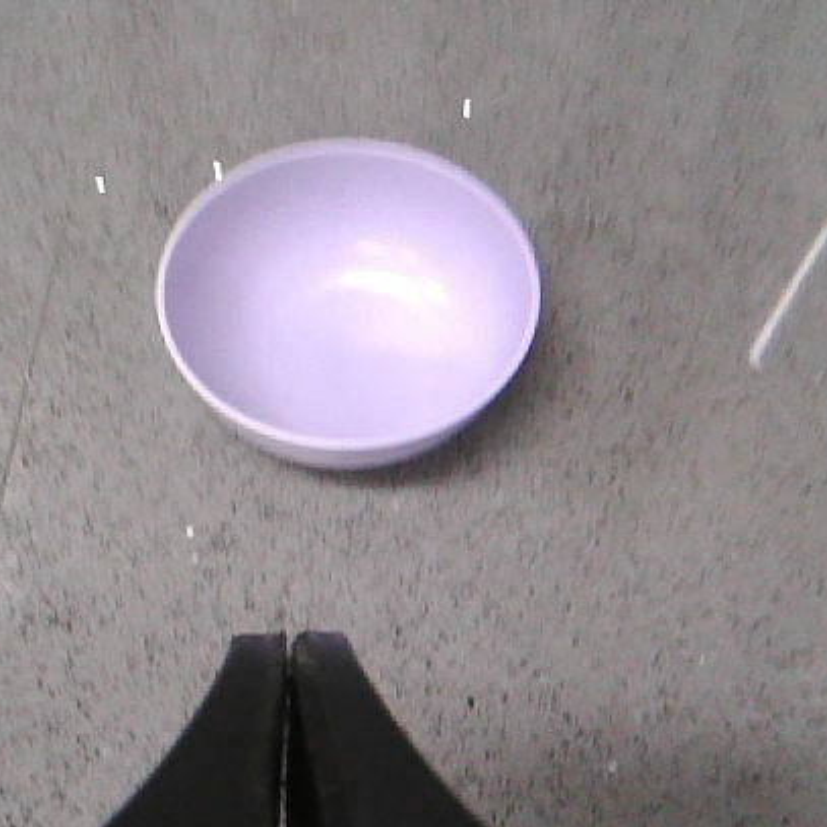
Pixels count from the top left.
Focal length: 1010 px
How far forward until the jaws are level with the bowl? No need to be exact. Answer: about 12 in
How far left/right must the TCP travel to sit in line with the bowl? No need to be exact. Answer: right by 1 in
